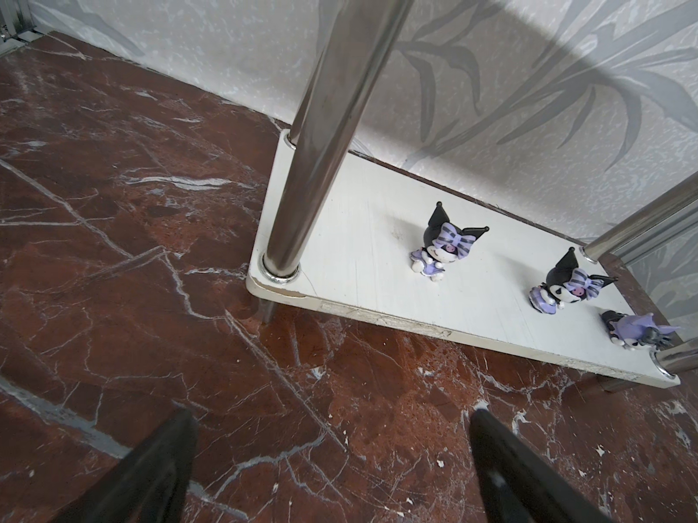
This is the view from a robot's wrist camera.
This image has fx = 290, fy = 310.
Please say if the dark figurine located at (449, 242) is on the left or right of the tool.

Hmm, right.

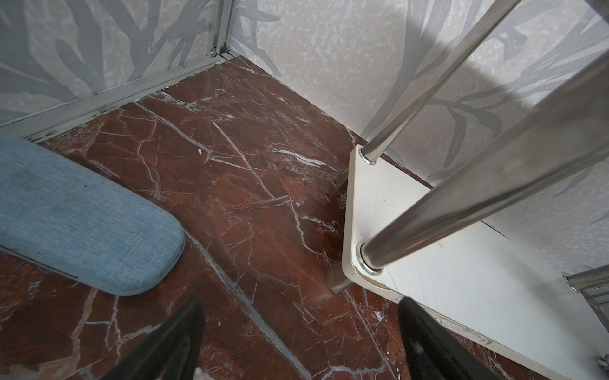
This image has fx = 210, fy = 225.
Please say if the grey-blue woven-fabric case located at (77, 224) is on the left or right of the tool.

Hmm, left.

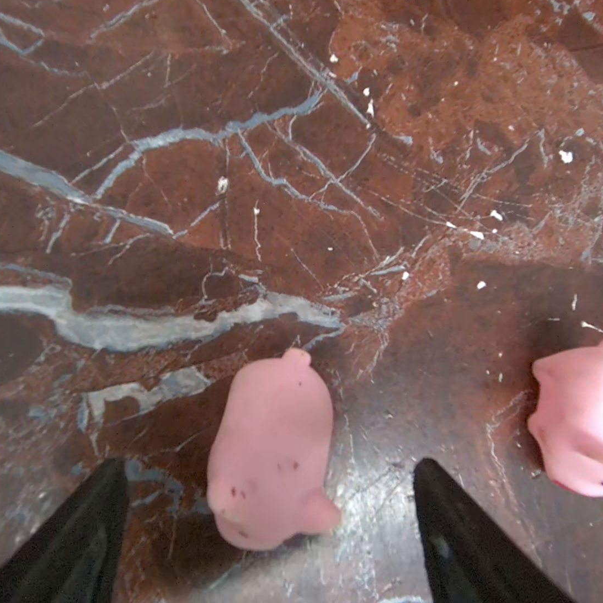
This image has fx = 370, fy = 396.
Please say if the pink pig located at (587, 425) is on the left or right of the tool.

Hmm, right.

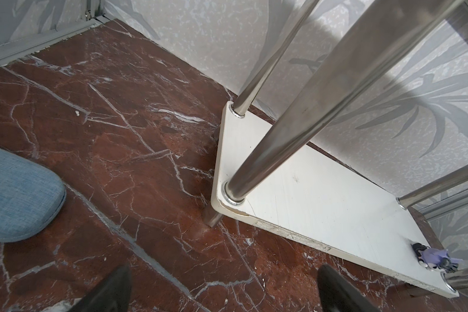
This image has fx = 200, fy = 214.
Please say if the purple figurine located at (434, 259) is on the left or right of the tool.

Hmm, right.

